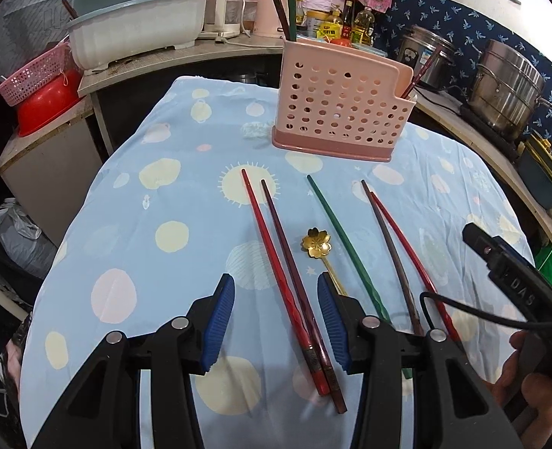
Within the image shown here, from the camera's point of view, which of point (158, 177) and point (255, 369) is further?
point (158, 177)

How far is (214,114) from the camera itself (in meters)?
0.328

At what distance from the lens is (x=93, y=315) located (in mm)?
138

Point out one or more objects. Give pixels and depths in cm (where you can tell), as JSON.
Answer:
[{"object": "pink perforated utensil holder", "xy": [340, 104], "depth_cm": 25.0}, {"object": "red bowl", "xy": [39, 93]}, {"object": "red chopstick", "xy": [412, 254], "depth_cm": 21.5}, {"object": "gold flower spoon", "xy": [317, 245], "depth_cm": 20.6}, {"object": "dark brown chopstick", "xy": [293, 274], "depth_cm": 19.1}, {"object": "blue spotted tablecloth", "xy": [153, 206], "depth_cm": 21.5}]

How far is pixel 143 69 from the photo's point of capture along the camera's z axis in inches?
14.55

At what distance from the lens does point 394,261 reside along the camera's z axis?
0.210 metres

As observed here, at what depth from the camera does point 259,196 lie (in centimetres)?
24.3

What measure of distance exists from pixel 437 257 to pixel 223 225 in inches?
9.34

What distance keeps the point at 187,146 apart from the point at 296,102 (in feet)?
0.497

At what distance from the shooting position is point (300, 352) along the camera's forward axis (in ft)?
0.503

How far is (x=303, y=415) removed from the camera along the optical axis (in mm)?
122

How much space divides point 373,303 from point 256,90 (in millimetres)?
394

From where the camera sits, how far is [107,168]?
0.246 m

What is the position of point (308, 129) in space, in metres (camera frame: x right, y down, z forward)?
(0.042, -0.122, 0.281)

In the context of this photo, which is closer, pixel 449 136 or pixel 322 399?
pixel 322 399

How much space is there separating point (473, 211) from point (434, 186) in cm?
8.5

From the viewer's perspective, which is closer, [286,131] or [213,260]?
[213,260]

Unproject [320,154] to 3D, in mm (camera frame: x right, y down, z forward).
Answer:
(60, -94, 301)
